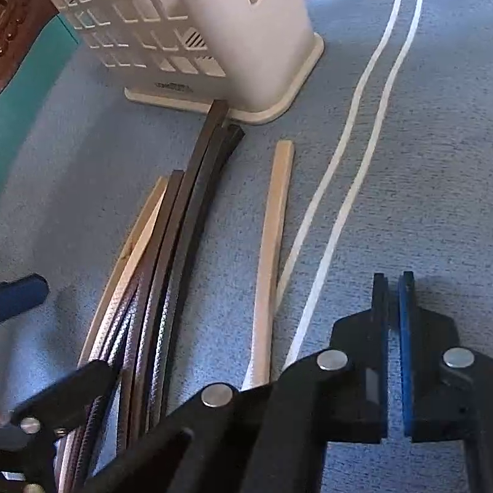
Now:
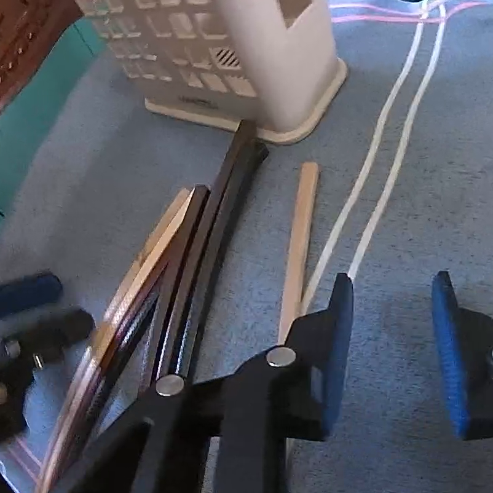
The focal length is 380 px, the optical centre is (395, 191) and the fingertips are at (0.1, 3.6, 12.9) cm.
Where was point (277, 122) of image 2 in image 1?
[250, 101]
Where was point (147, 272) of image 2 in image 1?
[133, 267]
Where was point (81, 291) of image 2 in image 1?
[66, 287]
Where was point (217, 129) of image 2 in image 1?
[193, 113]
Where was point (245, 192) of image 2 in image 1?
[219, 174]
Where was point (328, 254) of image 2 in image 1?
[304, 235]
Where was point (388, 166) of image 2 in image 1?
[365, 141]
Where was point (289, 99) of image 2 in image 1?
[260, 77]
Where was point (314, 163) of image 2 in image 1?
[288, 141]
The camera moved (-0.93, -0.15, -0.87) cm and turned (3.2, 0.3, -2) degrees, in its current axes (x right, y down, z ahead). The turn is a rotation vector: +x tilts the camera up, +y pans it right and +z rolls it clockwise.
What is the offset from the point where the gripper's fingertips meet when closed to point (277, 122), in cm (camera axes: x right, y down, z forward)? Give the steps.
In image 1: (250, 101)
Lens distortion: too large to triangulate
Estimated depth ≈ 16.5 cm
Right of the camera ≈ -5.4 cm
Down from the camera ≈ -3.2 cm
From the fingertips = (right, down, depth) - fingertips = (-5.4, -3.2, 16.5) - (0.1, 3.6, 12.9) = (-5.5, -6.8, 3.6) cm
Would closing now pinch that exact spot? no
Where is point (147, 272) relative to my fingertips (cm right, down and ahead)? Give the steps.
In image 1: (133, 267)
Lens distortion: too large to triangulate
Estimated depth ≈ 13.8 cm
Right of the camera ≈ -10.8 cm
Down from the camera ≈ 3.5 cm
From the fingertips = (right, down, depth) - fingertips = (-10.8, 3.5, 13.8) - (0.1, 3.6, 12.9) = (-10.9, -0.1, 0.9) cm
Would closing now pinch that exact spot? no
